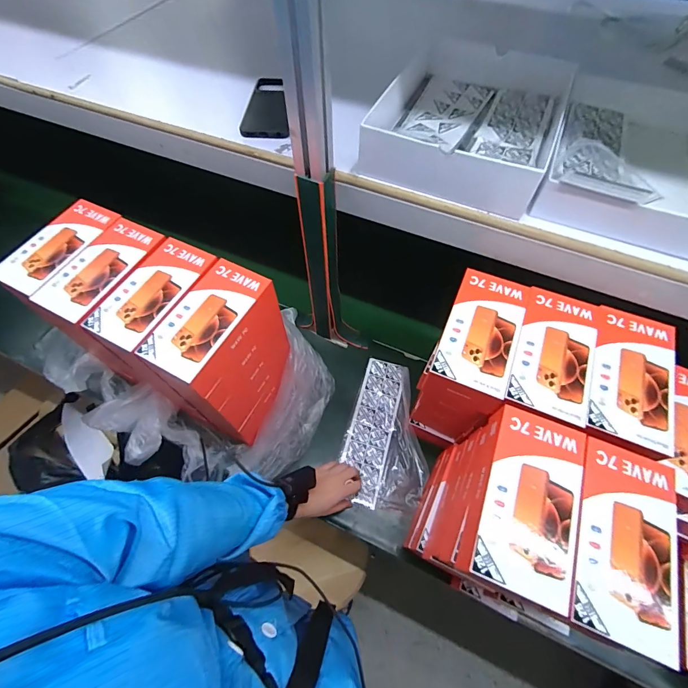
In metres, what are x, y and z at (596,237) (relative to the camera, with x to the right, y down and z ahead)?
(0.319, -0.135, 0.456)

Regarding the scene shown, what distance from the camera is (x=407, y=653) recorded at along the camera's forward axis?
3.810 ft

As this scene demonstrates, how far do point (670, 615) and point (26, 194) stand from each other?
1.759 meters

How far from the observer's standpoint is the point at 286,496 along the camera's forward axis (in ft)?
1.797

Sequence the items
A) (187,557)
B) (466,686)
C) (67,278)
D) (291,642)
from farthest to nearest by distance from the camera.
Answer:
(466,686) > (67,278) > (291,642) > (187,557)

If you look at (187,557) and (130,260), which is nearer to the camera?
(187,557)

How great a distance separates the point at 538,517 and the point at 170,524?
0.374 m

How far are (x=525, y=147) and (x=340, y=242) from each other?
381mm

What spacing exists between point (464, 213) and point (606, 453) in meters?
0.333

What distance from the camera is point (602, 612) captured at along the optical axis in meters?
0.330

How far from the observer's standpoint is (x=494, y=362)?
0.450 metres

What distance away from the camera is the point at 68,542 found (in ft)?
0.845

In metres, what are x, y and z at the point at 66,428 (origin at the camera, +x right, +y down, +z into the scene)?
(-0.774, 0.234, 0.999)

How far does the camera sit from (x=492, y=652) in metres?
1.168

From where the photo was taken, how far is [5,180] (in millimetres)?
1136

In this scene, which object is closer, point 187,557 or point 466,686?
point 187,557

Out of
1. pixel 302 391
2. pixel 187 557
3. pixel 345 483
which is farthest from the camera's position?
pixel 302 391

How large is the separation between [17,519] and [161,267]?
37.0 centimetres

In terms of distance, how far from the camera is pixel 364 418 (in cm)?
76.2

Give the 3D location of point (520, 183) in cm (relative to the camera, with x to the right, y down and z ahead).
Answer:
(21.1, -19.2, 43.1)

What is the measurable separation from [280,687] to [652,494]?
445 mm

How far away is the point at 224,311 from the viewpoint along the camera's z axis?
488 mm
